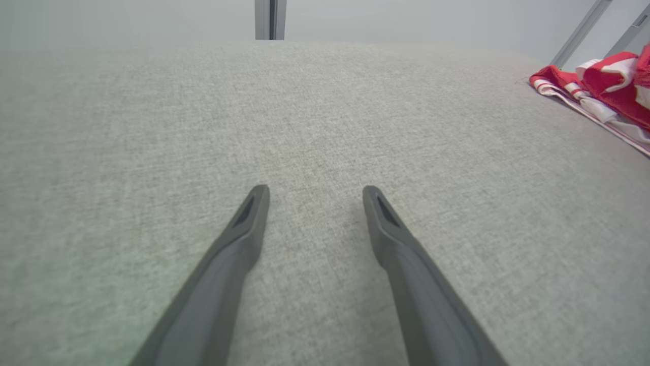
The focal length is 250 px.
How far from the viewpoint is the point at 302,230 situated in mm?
101

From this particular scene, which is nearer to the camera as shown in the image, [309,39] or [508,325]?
[508,325]

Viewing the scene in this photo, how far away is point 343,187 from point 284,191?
0.028 meters

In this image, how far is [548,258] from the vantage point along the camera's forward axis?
10.8 centimetres

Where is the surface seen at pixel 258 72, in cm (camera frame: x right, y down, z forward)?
(-5.1, -7.6, 18.8)

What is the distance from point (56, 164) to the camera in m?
0.106

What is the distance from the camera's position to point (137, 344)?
0.068 m

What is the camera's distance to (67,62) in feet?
0.552

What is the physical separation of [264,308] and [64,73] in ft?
0.675

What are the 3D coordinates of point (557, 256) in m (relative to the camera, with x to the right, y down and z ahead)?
(0.107, 0.039, 0.110)

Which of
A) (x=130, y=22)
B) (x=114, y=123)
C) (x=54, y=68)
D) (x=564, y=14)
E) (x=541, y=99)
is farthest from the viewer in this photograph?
(x=564, y=14)

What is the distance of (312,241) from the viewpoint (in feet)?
0.322

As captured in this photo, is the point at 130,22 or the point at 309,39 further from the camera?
the point at 309,39

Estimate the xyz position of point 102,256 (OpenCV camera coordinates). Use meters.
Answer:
(-0.077, 0.029, 0.083)

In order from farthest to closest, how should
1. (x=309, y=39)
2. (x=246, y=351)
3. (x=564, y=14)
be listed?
(x=564, y=14)
(x=309, y=39)
(x=246, y=351)

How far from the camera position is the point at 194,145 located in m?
0.125

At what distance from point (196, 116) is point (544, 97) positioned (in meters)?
0.317

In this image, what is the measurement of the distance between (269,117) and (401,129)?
0.083 m

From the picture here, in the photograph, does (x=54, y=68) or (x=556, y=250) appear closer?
(x=556, y=250)

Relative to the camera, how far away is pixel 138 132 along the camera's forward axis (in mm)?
126

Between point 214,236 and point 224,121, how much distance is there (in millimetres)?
73

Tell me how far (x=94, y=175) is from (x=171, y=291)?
68mm

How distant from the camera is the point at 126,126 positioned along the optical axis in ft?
0.421
